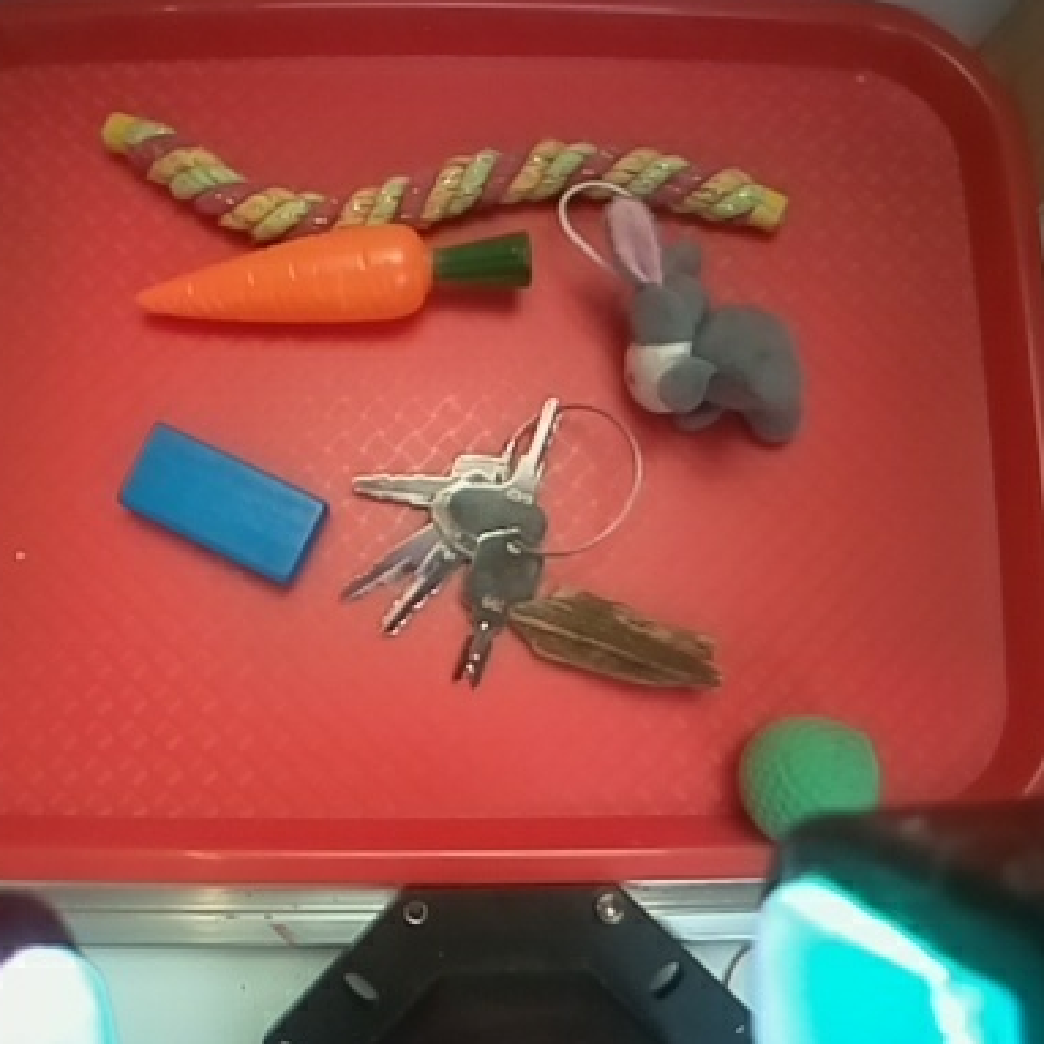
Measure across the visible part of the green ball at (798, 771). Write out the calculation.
True span ~ 4.2 cm
Edge pixels: (740, 789), (874, 750)
Apparent span = sqrt((874 - 740)**2 + (789 - 750)**2) = 140 px
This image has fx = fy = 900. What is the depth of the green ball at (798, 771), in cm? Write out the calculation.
Depth = focal length * true span / apparent span = 900 * 4.2 / 140 = 27.0 cm
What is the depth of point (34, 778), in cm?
29.5
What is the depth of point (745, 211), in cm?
30.0
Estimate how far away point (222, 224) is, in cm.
30.2
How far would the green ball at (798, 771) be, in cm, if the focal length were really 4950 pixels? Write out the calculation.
Depth = focal length * true span / apparent span = 4950 * 4.2 / 140 = 148.5 cm
